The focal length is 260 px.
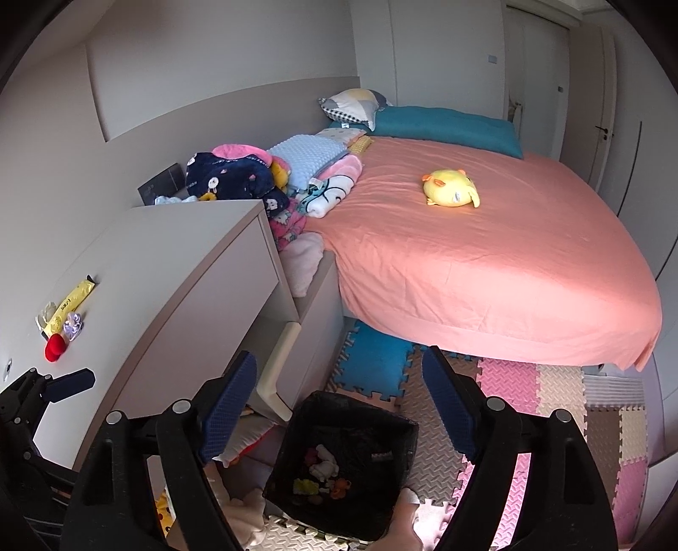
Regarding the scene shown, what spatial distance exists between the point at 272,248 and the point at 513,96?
4.052m

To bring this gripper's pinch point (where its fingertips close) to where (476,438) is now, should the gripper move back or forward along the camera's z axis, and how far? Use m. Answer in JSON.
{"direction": "back", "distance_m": 0.066}

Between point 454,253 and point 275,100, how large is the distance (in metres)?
1.125

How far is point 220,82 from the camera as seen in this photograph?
70.0cm

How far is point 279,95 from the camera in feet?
3.481

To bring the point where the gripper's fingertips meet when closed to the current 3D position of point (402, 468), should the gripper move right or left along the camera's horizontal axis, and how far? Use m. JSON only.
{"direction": "right", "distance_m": 0.160}

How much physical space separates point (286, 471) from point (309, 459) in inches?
4.60

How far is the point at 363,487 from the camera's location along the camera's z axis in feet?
2.044

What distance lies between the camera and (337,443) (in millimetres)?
740

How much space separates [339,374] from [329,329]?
213 mm

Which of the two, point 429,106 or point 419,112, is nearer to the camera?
point 419,112

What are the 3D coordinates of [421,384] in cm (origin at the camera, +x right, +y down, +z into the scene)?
(30.7, 36.7, 88.4)

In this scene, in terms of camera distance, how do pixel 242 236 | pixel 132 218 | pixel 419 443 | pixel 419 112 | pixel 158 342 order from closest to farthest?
1. pixel 158 342
2. pixel 242 236
3. pixel 132 218
4. pixel 419 443
5. pixel 419 112

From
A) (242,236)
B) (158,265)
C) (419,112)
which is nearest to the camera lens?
(158,265)

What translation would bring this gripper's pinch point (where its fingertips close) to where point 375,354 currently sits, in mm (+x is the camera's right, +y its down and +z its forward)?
(148, 240, 885)

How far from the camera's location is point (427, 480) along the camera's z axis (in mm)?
624

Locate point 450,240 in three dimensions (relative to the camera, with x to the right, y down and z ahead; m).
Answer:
(0.334, -0.135, 0.722)

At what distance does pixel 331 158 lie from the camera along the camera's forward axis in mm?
985

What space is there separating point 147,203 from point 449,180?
3.264 ft

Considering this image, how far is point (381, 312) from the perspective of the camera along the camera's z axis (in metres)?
0.891

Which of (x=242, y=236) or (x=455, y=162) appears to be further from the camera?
(x=455, y=162)

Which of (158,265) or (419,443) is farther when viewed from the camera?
(419,443)

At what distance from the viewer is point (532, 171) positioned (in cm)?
113.8

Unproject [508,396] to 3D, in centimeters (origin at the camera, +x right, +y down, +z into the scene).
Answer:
(64.9, 42.3, 77.6)

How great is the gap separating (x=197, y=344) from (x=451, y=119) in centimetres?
190.8

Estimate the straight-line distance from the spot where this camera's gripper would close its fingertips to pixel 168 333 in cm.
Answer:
24.6

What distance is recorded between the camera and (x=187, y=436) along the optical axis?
61mm
